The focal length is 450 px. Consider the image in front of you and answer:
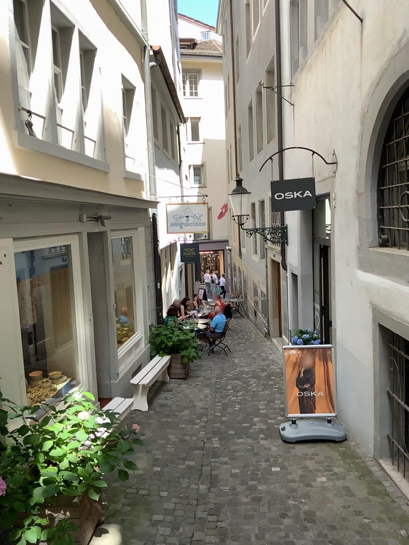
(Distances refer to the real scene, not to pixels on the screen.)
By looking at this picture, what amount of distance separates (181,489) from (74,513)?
125cm

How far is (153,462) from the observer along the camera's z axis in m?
4.97

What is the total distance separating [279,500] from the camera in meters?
4.17

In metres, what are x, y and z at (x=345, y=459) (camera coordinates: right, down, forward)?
(1.50, 2.04, 4.89)

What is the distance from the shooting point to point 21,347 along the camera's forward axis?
163 inches

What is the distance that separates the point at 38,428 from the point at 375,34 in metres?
4.35

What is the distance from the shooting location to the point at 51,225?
4727 mm

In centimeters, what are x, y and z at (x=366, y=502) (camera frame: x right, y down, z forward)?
(144, 207, 405)

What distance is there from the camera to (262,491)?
14.2 ft

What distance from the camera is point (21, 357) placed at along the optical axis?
13.4ft

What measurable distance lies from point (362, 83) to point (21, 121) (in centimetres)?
322

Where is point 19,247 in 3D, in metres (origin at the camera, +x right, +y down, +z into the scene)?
(-1.73, -0.22, 4.22)

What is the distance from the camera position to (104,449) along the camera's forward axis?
3.79 meters

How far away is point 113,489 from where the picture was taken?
4.34 m

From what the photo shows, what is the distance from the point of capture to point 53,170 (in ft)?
15.5
